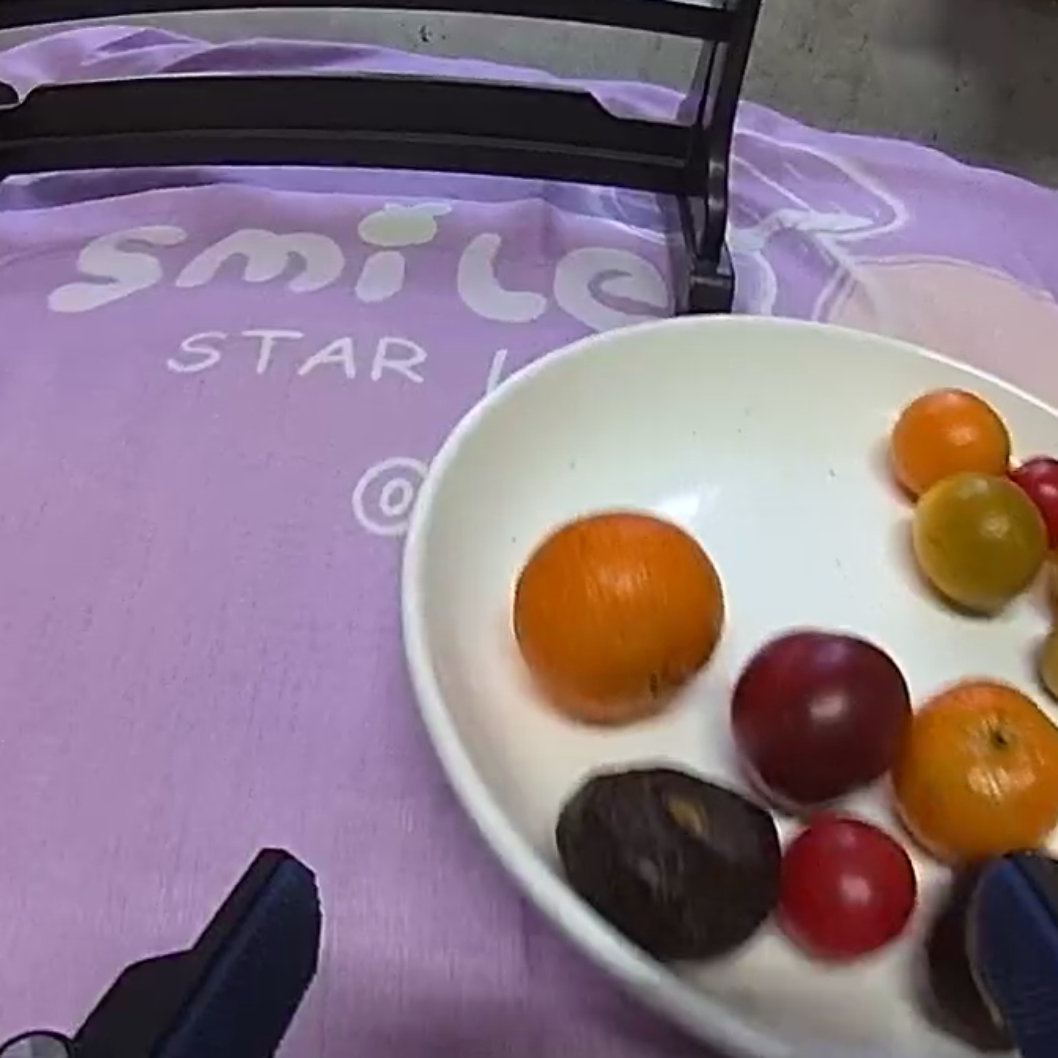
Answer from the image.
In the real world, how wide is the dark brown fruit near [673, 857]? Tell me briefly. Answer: The dark brown fruit near [673, 857] measures 42 millimetres across.
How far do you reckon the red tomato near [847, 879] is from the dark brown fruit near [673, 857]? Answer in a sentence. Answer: Between the red tomato near [847, 879] and the dark brown fruit near [673, 857], the distance is 38 millimetres.
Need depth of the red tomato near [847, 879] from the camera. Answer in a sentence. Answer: In this image, the depth of the red tomato near [847, 879] is roughly 179 millimetres.
